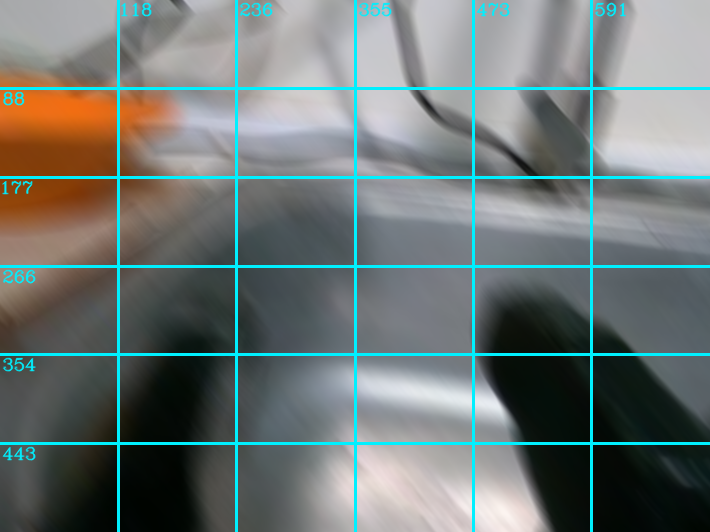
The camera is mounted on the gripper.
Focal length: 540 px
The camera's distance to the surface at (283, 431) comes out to 0.395 m.
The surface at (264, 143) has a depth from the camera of 0.493 m.
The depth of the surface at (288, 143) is 0.493 m.
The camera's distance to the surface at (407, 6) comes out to 0.452 m.
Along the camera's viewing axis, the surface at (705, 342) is 0.413 m out.
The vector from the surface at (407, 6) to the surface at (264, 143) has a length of 0.171 m.
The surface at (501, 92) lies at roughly 0.474 m from the camera.
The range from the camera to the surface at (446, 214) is 0.409 m.
